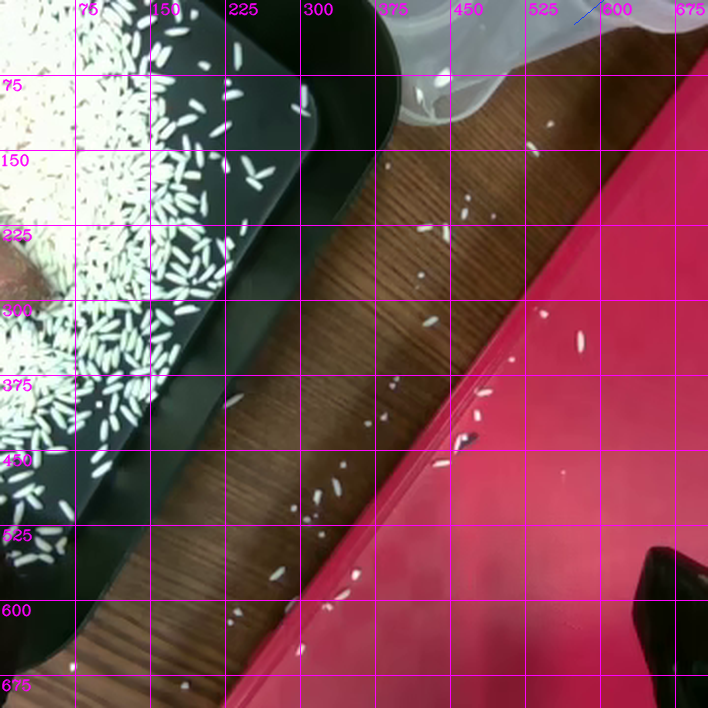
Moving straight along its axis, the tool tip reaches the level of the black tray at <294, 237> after 101 mm.
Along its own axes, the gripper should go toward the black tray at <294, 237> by 10 mm to the left and 24 mm up.
